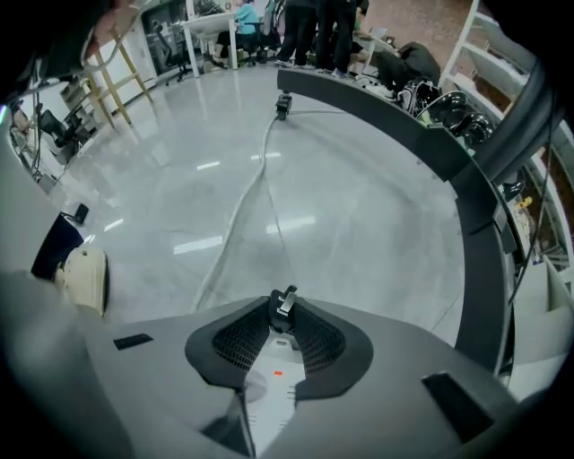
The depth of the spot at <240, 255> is 6 inches.
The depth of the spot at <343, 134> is 11 inches.
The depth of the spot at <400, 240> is 7 inches.
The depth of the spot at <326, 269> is 6 inches.
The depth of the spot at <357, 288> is 6 inches.
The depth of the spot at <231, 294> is 5 inches.
